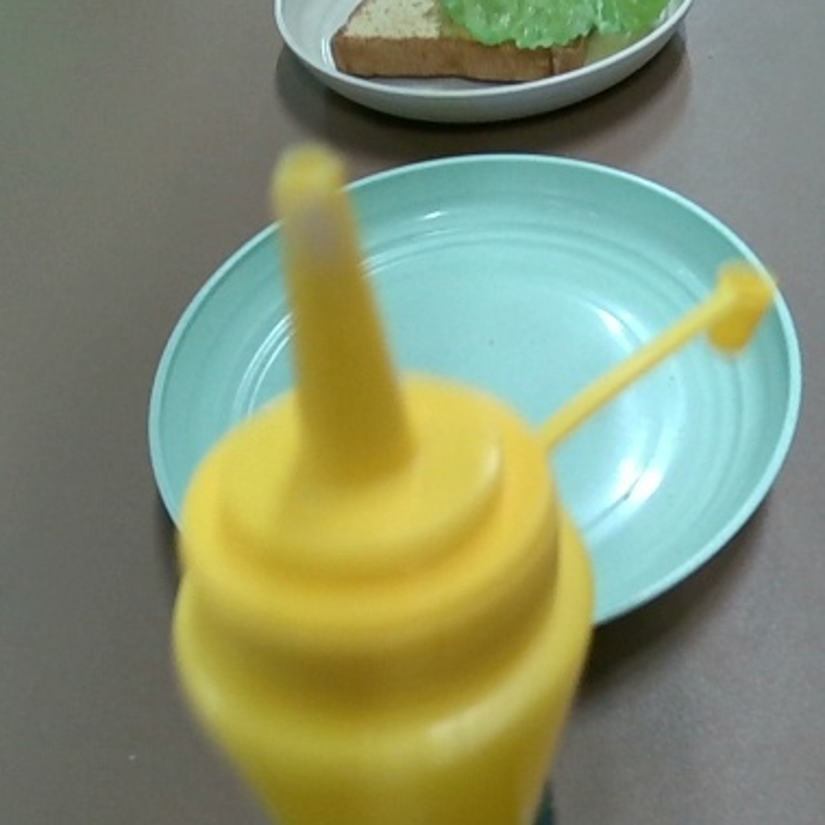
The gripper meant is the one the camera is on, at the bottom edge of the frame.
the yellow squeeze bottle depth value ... 0.085 m
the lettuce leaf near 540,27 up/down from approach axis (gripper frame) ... 0.243 m up
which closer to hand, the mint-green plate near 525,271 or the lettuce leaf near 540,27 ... The mint-green plate
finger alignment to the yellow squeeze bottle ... 0.001 m left, 0.060 m up
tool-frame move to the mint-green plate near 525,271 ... 0.022 m right, 0.131 m up, 0.157 m forward
